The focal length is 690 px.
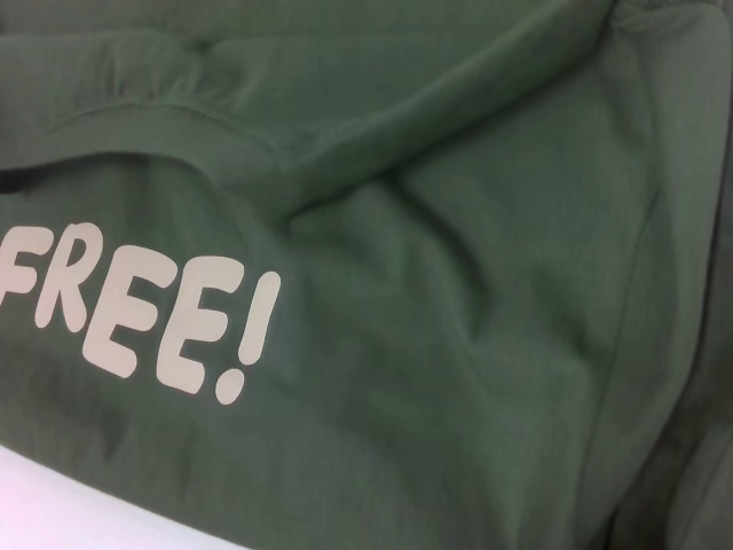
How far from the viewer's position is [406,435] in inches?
8.99

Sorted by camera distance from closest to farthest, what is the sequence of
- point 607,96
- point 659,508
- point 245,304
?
1. point 659,508
2. point 607,96
3. point 245,304

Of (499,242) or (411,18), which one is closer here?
(499,242)

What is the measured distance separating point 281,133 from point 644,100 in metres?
0.13

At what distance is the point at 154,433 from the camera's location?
27.6cm

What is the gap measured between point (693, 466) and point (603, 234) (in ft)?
0.24

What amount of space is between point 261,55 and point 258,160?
70 millimetres

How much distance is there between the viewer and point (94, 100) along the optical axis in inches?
13.67

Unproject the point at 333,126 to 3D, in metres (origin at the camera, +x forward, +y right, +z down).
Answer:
(0.257, -0.015, -0.056)

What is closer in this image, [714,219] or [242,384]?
[714,219]

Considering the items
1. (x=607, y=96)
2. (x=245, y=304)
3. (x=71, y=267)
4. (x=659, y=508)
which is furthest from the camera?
(x=71, y=267)

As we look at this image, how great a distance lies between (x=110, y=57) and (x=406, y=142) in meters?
0.19

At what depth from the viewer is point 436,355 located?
23.1 centimetres

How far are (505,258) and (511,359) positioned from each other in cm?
3.4

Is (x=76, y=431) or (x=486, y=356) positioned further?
(x=76, y=431)

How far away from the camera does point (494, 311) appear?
226 mm

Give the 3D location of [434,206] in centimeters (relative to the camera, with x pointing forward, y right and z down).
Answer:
(24.7, 2.2, -2.5)

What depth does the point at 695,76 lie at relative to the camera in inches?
8.55

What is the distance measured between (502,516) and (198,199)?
179 mm

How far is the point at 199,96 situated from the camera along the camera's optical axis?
312mm

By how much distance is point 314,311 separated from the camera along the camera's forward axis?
257 millimetres

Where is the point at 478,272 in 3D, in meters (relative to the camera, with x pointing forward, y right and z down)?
(0.233, 0.035, -0.002)

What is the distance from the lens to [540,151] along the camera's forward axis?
23.5 cm
